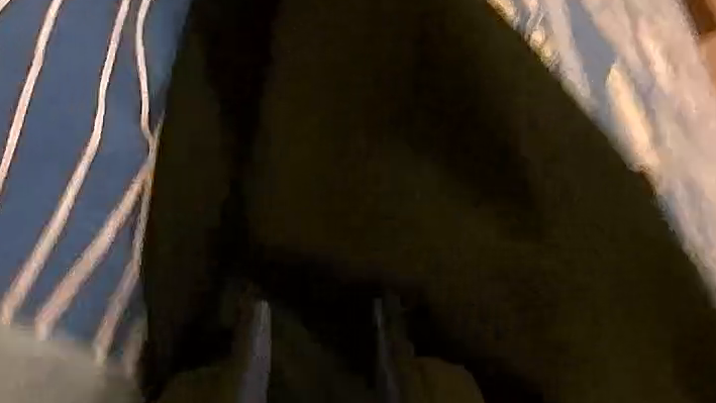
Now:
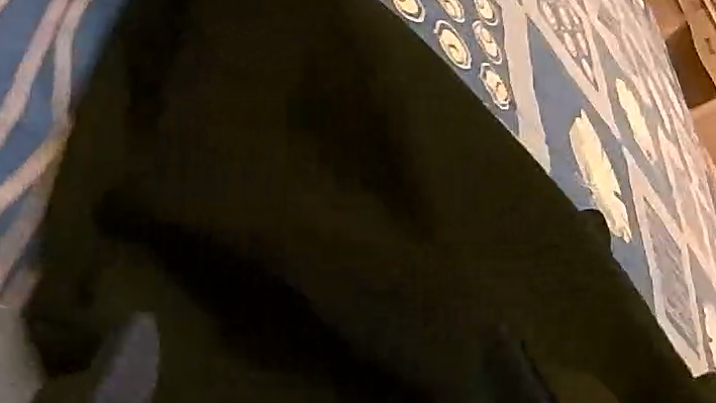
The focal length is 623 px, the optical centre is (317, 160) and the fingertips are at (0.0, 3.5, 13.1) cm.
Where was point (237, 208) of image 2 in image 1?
[349, 222]
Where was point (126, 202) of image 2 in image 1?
[233, 227]
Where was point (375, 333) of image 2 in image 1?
[483, 333]
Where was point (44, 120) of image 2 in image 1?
[131, 142]
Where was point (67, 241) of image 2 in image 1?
[169, 284]
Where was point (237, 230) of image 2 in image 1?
[353, 247]
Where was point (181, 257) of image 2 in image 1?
[292, 289]
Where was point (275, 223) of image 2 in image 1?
[387, 232]
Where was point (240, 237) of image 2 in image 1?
[357, 254]
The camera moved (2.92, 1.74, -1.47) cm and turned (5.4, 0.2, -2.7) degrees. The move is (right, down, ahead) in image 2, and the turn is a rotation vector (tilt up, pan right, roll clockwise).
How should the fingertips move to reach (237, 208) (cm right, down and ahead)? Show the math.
In image 1: (349, 222)
Lens distortion: small
Corrected for the turn = (349, 222) rotated by (-5.4, -0.2, 2.7) degrees = (343, 283)
Shift in x = 343 − 237 = 106 px
Pixels from centre = 343 − 317 = 26 px
Depth = (focal length × move right − pixels from centre × move ahead) / shift = (623 × 2.92 − 26 × (-1.47)) / 106 = (1819.16 − (-38.22)) / 106 = 1857.38 / 106 = 17.5 cm
Right of the camera = (x − centre x) × depth / focal length = (237 − 317) × 17.5 / 623 = -2.2 cm
Down from the camera = (y − centre y) × depth / focal length = (208 − 160) × 17.5 / 623 = 1.3 cm
Offset = (right, down, depth) − fingertips = (-2.2, 1.3, 17.5) − (0.0, 3.5, 13.1) = (-2.2, -2.2, 4.4) cm
Would closing now pinch that exact spot? no
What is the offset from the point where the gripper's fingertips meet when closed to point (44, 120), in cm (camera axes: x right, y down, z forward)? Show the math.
In image 1: (131, 142)
Lens distortion: too large to triangulate
Depth ≈ 15.9 cm
Right of the camera ≈ -7.5 cm
Down from the camera ≈ -1.1 cm
Offset = (right, down, depth) − fingertips = (-7.5, -1.1, 15.9) − (0.0, 3.5, 13.1) = (-7.5, -4.6, 2.8) cm
Would closing now pinch that exact spot? no
